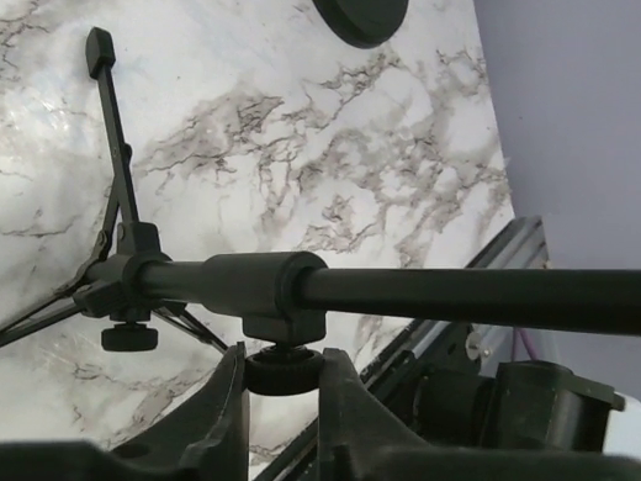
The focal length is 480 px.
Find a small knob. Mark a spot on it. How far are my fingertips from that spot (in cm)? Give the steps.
Where the fingertips would meet: pixel (293, 360), depth ~ 14.9 cm
Small knob: pixel (282, 370), depth ~ 12.4 cm
Forward = object depth - fingertip depth = 12.4 - 14.9 = -2.5 cm
Right of the fingertips ~ -0.2 cm
Down from the fingertips ~ 0.0 cm
Distance = sqrt(forward**2 + right**2 + down**2) = sqrt((-2.5)**2 + (-0.2)**2 + 0.0**2) = 2.5 cm
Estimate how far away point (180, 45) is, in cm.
26.2
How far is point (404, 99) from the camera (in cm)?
40.6
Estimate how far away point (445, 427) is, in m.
0.40
